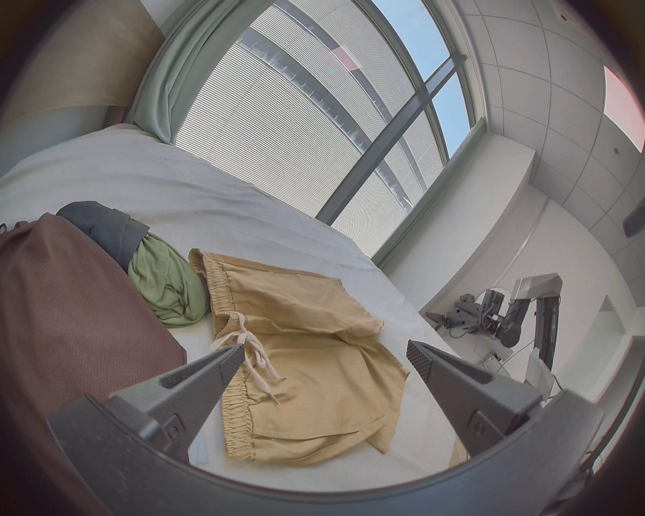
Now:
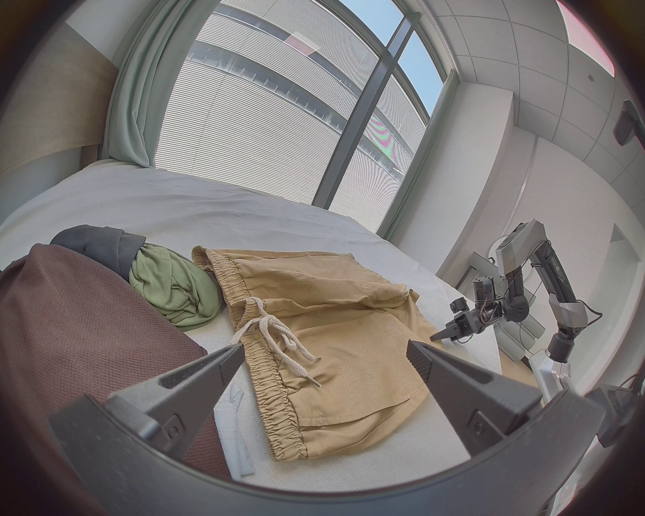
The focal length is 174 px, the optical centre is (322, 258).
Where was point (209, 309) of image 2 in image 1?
[195, 313]
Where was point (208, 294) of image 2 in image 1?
[196, 299]
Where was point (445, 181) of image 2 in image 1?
[450, 222]
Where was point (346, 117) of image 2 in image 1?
[371, 138]
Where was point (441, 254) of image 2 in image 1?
[430, 291]
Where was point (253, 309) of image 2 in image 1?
[235, 324]
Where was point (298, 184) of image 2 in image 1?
[308, 194]
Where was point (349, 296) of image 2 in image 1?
[325, 327]
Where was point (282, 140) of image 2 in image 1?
[303, 149]
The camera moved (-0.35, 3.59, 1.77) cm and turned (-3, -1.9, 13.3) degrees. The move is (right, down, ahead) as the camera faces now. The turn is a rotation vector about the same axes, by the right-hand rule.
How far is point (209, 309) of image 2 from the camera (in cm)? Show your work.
Match in image 1: (195, 313)
Lens distortion: too large to triangulate
Estimated depth: about 17.8 cm
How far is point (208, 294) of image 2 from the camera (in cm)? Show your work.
Match in image 1: (196, 299)
Lens distortion: too large to triangulate
Estimated depth: about 18.5 cm
